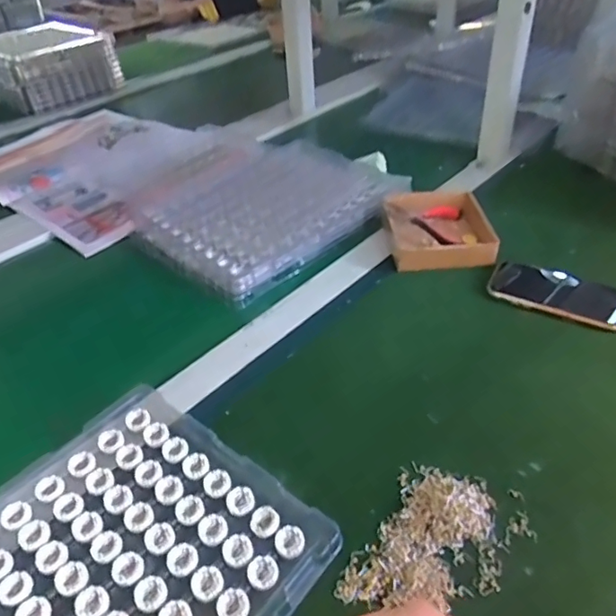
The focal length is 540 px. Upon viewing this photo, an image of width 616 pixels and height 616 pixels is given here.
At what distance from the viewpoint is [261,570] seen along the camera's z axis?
413 millimetres

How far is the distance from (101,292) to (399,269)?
0.454m

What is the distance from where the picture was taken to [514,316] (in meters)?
0.644

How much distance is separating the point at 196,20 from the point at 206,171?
1.601 meters

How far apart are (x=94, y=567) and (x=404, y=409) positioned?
30.7 cm

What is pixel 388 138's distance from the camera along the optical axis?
1092mm

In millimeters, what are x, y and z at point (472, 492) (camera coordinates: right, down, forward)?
(140, 157, 459)

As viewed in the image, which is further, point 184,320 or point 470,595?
point 184,320

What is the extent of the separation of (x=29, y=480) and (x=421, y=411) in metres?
0.369

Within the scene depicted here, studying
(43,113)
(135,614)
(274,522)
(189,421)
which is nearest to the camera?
(135,614)

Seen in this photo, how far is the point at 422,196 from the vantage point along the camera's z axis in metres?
0.803

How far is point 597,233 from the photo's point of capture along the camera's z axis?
0.955 m

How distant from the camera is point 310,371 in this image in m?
0.578

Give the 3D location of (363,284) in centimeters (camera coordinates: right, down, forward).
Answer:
(7.2, -3.1, 70.3)

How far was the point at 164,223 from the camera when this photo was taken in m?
0.804

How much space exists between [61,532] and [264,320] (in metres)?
0.309

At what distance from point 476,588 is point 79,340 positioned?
2.234 feet

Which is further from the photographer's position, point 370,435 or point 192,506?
point 370,435

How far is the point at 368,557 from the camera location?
1.395 feet

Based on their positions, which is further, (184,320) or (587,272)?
(587,272)

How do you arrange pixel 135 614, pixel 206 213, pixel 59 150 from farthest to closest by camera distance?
pixel 59 150 → pixel 206 213 → pixel 135 614

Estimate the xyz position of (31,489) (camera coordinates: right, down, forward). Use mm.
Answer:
(-243, 160, 474)

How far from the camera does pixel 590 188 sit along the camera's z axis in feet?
3.118
